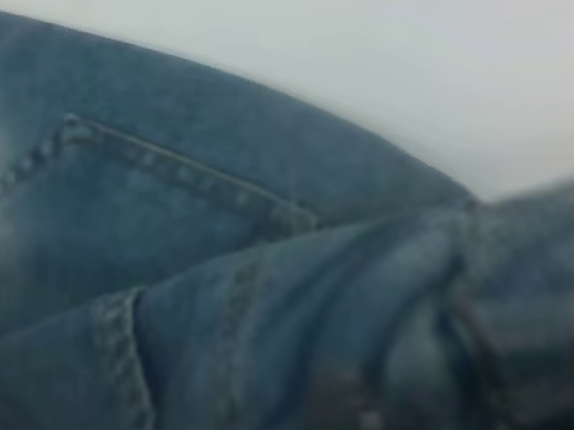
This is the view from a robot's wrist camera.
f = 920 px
* **measured depth of point (478, 141):** 254 millimetres.
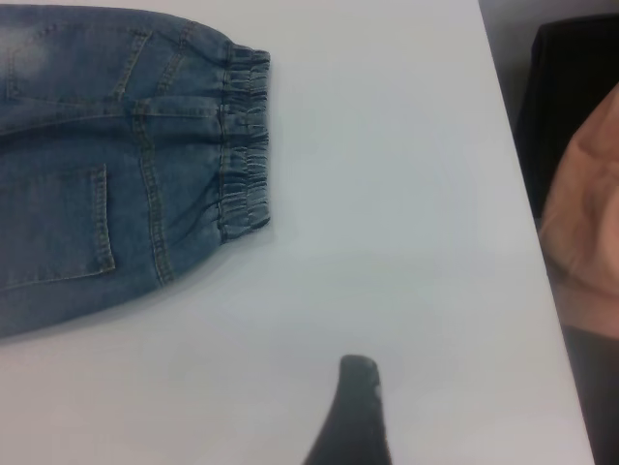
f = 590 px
* **measured depth of point (400, 246):** 472 millimetres.
